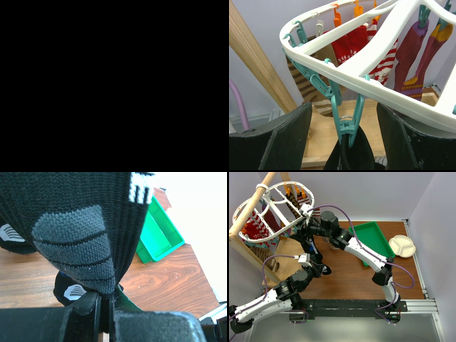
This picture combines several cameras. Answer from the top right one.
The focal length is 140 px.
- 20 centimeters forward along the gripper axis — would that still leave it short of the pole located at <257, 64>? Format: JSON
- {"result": false}
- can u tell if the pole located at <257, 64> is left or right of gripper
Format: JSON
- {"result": "left"}
